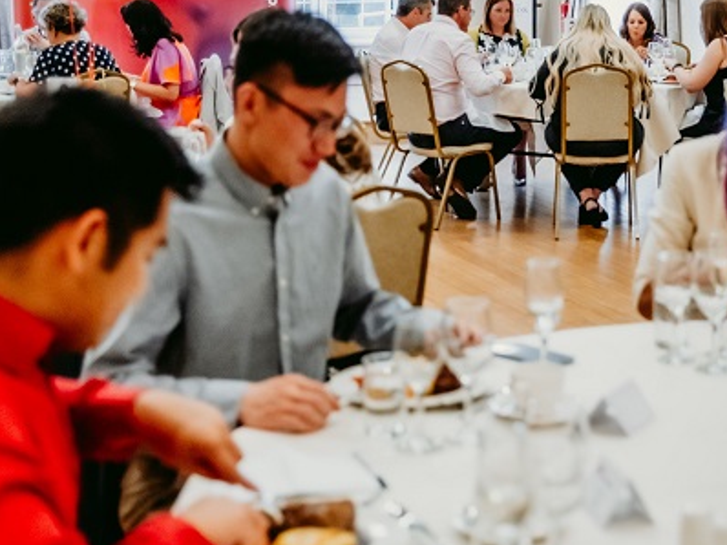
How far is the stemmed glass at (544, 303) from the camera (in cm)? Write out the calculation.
Edge pixels: (537, 257), (545, 360)
True size ≈ 16.4 cm
Apparent size = √((545 - 537)² + (360 - 257)²) = 103 px
Focal length ≈ 1310 px
Depth = focal length × true size / apparent size = 1310 × 16.4 / 103 = 208.6 cm
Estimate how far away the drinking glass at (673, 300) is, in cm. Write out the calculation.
Edge pixels: (672, 250), (672, 363)
True size ≈ 18.1 cm
Apparent size = 363 - 250 = 113 px
Depth = focal length × true size / apparent size = 1310 × 18.1 / 113 = 209.8 cm
